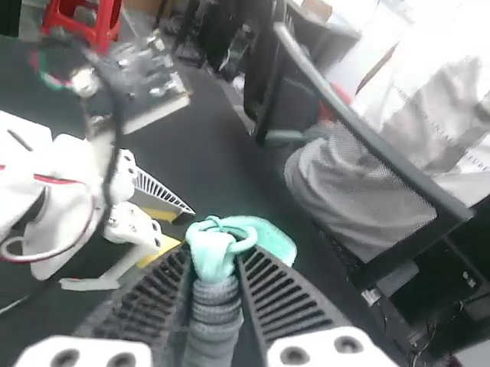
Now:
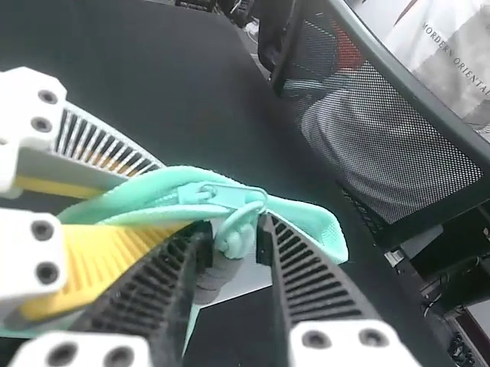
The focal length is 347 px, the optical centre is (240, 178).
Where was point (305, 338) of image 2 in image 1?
on the gripper
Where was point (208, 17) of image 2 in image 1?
[199, 76]
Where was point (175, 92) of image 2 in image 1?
[170, 144]
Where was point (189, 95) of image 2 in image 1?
[182, 146]
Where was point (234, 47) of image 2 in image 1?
[222, 103]
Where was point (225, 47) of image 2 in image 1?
[214, 104]
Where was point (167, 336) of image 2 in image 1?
on the gripper
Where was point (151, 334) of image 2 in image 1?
on the gripper
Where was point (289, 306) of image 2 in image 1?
on the gripper
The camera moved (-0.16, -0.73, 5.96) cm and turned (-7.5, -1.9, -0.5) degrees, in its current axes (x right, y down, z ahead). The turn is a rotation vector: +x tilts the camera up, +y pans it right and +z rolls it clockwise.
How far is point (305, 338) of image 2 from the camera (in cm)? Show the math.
Same point in image 1: it moves with the camera, so can't triangulate
Depth by eye ≈ 7.5 cm
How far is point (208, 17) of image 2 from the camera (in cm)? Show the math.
Same point in image 1: (199, 76)
Lens distortion: small
Without the rotation = (199, 76) rotated by (7.5, 1.9, 0.5) degrees = (210, 24)
Disparity in y = 24 - 17 = 7 px, too small to triangulate
Depth by eye ≈ 69.5 cm
